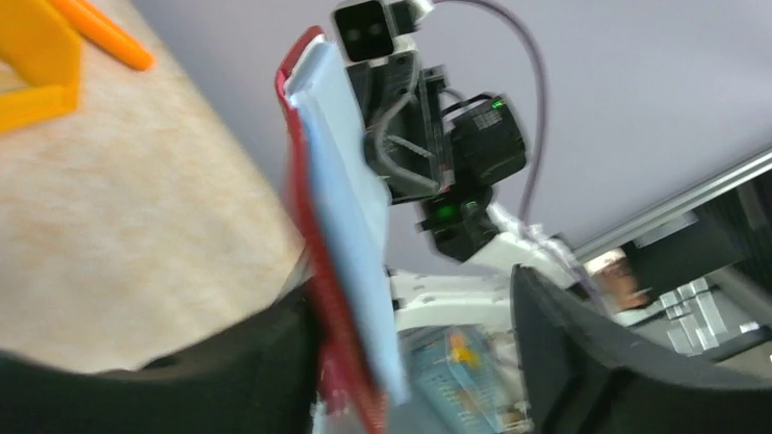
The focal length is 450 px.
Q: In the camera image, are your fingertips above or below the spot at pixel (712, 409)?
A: In the camera image, the fingertips are above the spot at pixel (712, 409).
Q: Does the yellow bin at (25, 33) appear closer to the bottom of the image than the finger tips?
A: No.
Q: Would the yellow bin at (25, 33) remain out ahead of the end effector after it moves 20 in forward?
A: no
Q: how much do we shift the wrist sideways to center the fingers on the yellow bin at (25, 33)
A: 13.4 in to the left to line up with the yellow bin at (25, 33).
